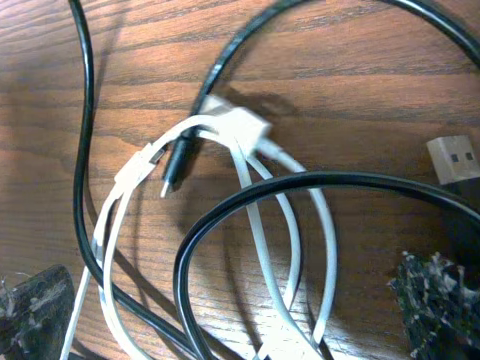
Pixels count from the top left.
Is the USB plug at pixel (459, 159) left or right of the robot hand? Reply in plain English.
For the USB plug at pixel (459, 159), it's right.
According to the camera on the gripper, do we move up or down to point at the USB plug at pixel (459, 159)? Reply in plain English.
I'd say up.
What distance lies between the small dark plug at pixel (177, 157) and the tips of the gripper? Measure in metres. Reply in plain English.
About 0.061 meters straight-line.
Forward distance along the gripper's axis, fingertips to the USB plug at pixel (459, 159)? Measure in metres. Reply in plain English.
Close to 0.014 meters.
